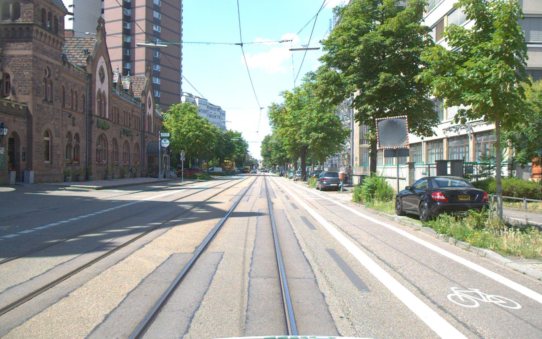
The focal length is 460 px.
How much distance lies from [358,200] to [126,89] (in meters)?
39.4

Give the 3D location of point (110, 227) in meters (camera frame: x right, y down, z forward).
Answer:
(-4.19, 1.47, 11.61)

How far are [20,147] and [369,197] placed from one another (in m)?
22.2

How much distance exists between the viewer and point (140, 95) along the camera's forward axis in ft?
182

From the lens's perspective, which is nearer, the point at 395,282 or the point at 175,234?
the point at 395,282

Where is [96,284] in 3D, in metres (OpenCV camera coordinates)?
(-2.35, 1.47, 5.99)

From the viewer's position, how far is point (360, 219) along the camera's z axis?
563 inches

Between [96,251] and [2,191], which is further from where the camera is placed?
[2,191]

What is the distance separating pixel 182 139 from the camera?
225 feet

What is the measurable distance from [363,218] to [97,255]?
910 cm

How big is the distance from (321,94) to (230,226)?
10740mm

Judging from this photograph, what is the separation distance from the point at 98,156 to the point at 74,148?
155 inches

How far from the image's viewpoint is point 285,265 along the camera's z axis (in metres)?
7.28

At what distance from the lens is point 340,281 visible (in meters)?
6.31

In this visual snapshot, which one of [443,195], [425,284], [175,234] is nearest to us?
[425,284]

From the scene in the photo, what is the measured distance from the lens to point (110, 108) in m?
42.7

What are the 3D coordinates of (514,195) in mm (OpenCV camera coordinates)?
(10314, 1202, 19654)

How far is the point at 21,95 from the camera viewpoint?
96.0ft

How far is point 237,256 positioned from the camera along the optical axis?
8028 millimetres

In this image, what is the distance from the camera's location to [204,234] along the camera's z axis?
1038cm

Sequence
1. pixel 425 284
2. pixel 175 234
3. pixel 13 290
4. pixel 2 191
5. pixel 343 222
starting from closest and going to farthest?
1. pixel 13 290
2. pixel 425 284
3. pixel 175 234
4. pixel 343 222
5. pixel 2 191

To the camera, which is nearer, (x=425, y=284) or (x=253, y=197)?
(x=425, y=284)

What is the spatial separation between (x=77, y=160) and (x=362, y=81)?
80.7 ft
